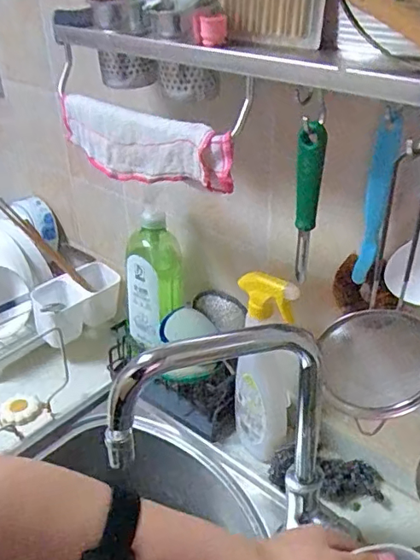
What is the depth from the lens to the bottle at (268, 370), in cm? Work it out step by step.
Edge pixels: (270, 275), (265, 463)
Physical size parallel to the image plane ≈ 25.5 cm
Size in the image = √((270 - 265)² + (463 - 275)²) = 188 px
Focal length ≈ 520 px
Depth = focal length × physical size / size in the image = 520 × 25.5 / 188 = 70.5 cm
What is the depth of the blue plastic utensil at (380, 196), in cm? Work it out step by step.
Edge pixels: (395, 108), (360, 285)
Physical size parallel to the image plane ≈ 18.5 cm
Size in the image = √((395 - 360)² + (285 - 108)²) = 180 px
Depth = focal length × physical size / size in the image = 520 × 18.5 / 180 = 53.4 cm
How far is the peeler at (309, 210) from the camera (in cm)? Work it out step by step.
Edge pixels: (314, 119), (299, 284)
Physical size parallel to the image plane ≈ 16.2 cm
Size in the image = √((314 - 299)² + (284 - 119)²) = 166 px
Depth = focal length × physical size / size in the image = 520 × 16.2 / 166 = 50.7 cm
